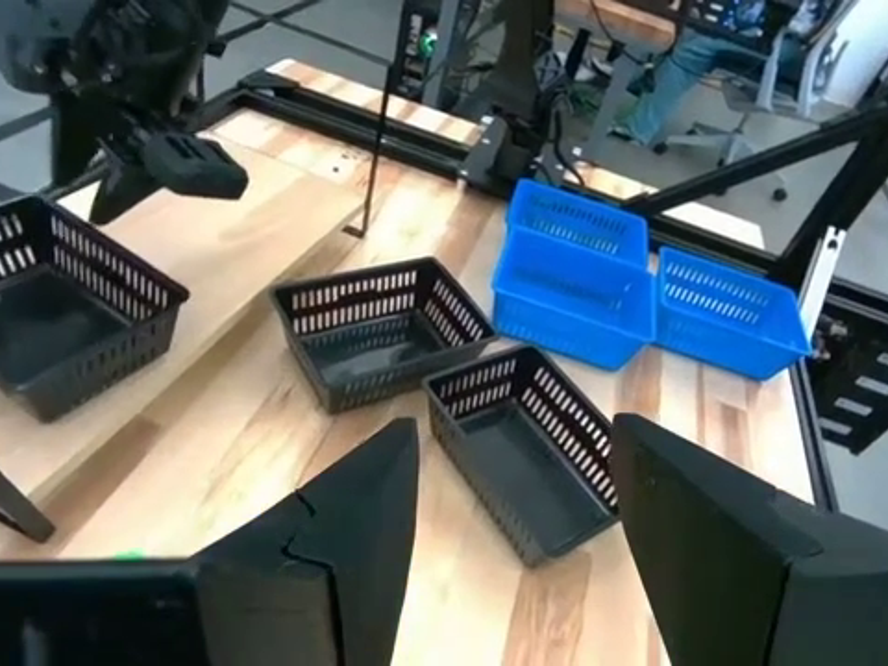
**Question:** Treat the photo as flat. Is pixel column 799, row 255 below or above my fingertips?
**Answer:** above

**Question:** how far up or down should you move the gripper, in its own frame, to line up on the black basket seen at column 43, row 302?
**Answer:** 2.5 in down

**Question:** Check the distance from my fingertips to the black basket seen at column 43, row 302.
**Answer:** 17.3 in

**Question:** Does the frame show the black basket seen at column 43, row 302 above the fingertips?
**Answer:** yes

